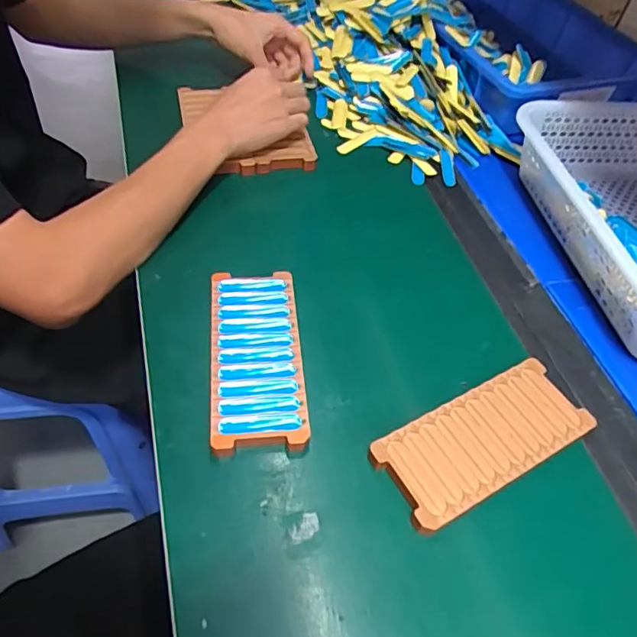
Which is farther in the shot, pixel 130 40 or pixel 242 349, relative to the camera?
pixel 130 40

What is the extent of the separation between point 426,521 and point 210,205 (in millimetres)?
383

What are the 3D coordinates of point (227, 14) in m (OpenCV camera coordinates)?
(-0.108, -0.363, 0.638)

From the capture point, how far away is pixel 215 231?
55.1 centimetres

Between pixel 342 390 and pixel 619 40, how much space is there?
75.9 centimetres

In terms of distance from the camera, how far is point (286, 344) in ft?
1.487

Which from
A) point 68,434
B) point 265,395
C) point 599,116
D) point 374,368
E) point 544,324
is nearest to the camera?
point 265,395

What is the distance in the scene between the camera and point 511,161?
2.197ft

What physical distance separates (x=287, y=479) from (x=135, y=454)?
0.565 metres

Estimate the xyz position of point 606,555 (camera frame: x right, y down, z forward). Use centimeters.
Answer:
(20.4, 16.8, 37.9)

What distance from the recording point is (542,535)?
0.383m

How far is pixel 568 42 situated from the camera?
865mm

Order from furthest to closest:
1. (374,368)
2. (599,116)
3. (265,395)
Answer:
(599,116)
(374,368)
(265,395)

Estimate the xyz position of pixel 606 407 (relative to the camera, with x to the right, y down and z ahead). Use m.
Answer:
(0.246, 0.076, 0.457)

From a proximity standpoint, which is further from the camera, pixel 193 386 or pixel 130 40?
pixel 130 40

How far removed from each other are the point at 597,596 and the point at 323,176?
0.491 m

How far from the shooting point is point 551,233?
60.2 cm

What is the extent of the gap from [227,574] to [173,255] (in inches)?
11.74

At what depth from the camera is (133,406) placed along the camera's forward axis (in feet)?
2.274

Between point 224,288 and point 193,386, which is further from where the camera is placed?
point 224,288

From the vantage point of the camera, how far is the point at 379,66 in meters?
0.706

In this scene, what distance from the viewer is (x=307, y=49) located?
0.734 metres

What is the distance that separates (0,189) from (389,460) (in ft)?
1.204
